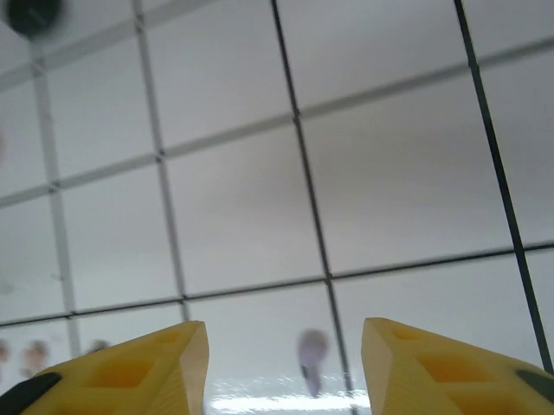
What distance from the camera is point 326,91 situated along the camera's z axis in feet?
0.673

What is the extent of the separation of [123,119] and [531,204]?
0.261 meters

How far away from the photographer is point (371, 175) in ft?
0.642

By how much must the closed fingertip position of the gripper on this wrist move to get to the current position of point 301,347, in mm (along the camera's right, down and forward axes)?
(13, 48, 111)

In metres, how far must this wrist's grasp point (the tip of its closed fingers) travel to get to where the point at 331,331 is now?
0.117

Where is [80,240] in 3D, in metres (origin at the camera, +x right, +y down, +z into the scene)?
(-0.149, 0.023, 0.257)

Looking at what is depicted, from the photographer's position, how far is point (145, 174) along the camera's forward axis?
0.241 metres

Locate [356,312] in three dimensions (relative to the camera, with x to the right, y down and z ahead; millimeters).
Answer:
(46, 58, 196)

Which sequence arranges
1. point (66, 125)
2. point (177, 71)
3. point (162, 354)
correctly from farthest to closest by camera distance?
1. point (66, 125)
2. point (177, 71)
3. point (162, 354)

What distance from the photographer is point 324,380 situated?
7.87 inches

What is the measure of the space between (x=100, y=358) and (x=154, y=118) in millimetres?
202

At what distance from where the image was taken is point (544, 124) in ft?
0.563

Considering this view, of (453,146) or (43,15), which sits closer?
(453,146)

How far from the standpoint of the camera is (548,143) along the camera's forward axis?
0.171 m

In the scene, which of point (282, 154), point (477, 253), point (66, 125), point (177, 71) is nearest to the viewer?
point (477, 253)

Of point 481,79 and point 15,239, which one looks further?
point 15,239

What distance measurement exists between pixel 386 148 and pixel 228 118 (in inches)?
4.02

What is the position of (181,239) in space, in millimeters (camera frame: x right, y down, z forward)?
(-65, 19, 231)

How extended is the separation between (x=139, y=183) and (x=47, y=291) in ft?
0.391

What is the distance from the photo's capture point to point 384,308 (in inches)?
7.54

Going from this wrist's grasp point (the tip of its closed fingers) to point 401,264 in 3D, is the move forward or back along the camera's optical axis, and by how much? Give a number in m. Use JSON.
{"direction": "forward", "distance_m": 0.097}

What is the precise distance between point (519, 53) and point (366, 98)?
0.259ft

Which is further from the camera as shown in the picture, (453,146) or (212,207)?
(212,207)

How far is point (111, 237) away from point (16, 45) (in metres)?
0.189

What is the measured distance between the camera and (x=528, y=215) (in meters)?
0.172

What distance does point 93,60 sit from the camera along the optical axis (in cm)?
25.9

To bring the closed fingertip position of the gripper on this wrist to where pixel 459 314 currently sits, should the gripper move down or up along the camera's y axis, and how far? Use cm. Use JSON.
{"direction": "down", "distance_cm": 2.0}
